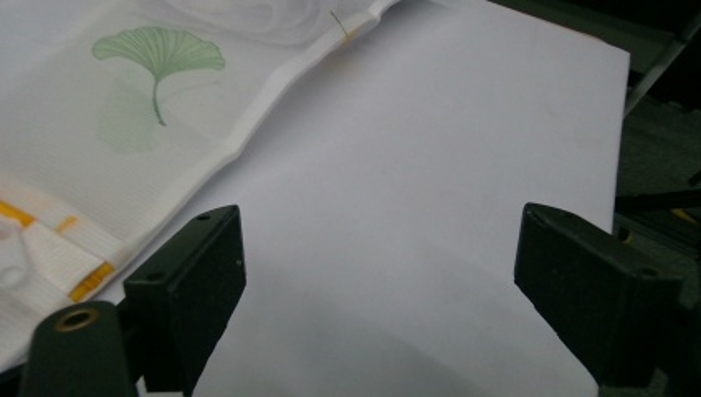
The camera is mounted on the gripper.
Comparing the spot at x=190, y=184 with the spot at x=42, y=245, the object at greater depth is the spot at x=190, y=184.
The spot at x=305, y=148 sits 18.7 cm from the camera.
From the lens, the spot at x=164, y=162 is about 16.2 cm away.
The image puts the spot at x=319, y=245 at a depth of 15.1 cm.
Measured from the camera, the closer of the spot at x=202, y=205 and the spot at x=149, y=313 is the spot at x=149, y=313.
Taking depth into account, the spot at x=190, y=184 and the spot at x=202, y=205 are 1.1 cm apart.
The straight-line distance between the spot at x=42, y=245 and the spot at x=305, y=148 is 11.3 cm.
